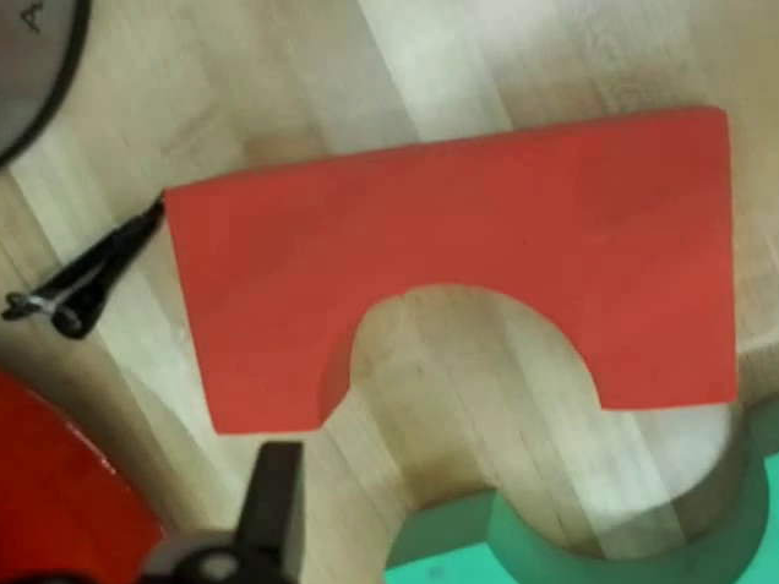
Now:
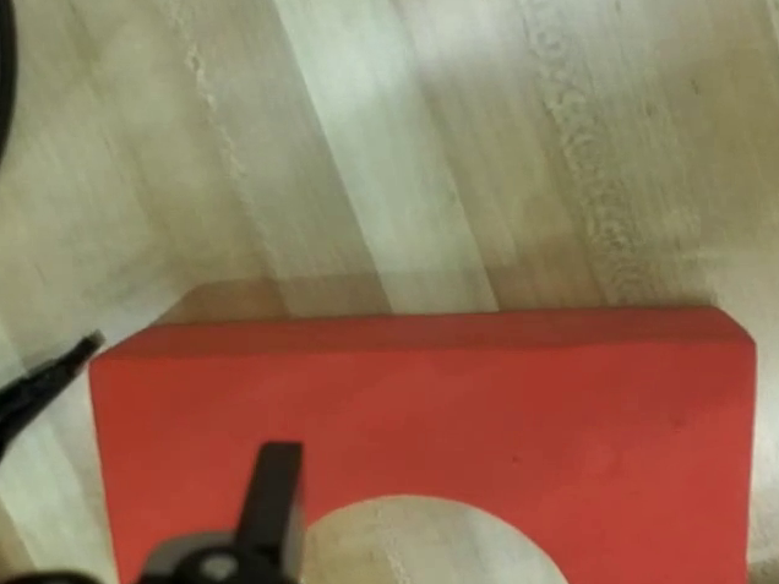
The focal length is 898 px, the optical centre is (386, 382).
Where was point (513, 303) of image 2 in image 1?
[526, 122]
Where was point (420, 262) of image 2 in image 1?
[442, 93]
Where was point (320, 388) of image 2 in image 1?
[355, 197]
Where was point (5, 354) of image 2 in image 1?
[100, 213]
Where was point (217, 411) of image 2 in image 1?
[272, 226]
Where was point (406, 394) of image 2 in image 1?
[427, 195]
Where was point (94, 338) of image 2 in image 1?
[172, 191]
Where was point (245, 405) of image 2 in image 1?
[295, 219]
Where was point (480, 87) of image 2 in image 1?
out of view
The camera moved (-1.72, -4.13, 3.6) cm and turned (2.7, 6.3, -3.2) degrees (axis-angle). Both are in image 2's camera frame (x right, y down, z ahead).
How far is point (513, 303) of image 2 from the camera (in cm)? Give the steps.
Same point in image 1: (526, 122)
Lens distortion: small
Without the rotation = (526, 122) rotated by (-2.7, -6.3, 3.2) degrees = (438, 175)
Shift in y = 175 - 303 = -128 px
Pixels from centre = 175 - 382 = -207 px
Depth = (focal length × move down - pixels from centre × move ahead) / shift = (898 × (-4.13) - (-207) × 3.6) / (-128) = (-3708.74 - (-745.2)) / (-128) = -2963.54 / (-128) = 23.2 cm
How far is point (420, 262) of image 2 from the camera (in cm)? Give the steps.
Same point in image 1: (442, 93)
Lens distortion: small
Without the rotation = (442, 93) rotated by (-2.7, -6.3, 3.2) degrees = (358, 140)
Shift in y = 140 - 262 = -122 px
Pixels from centre = 140 - 382 = -242 px
Depth = (focal length × move down - pixels from centre × move ahead) / shift = (898 × (-4.13) - (-242) × 3.6) / (-122) = (-3708.74 - (-871.2)) / (-122) = -2837.54 / (-122) = 23.3 cm
